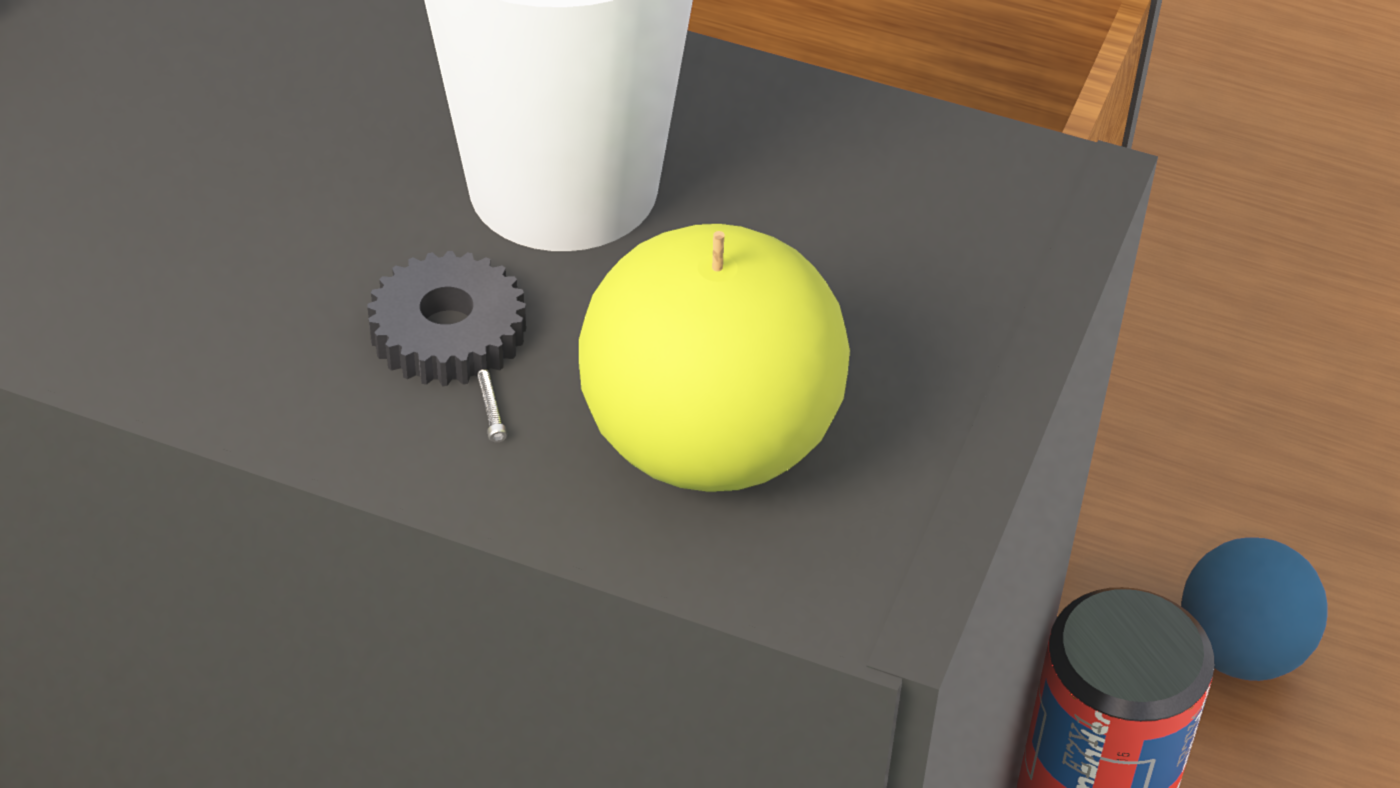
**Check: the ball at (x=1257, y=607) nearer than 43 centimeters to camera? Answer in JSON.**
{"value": false}

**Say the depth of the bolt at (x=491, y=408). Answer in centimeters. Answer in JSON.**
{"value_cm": 58.0}

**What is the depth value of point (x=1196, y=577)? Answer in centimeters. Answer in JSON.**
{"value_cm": 90.2}

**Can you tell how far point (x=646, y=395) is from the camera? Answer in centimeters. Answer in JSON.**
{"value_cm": 53.2}

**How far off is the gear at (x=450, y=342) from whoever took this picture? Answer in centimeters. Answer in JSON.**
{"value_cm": 58.8}

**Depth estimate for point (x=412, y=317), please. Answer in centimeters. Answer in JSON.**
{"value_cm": 59.4}

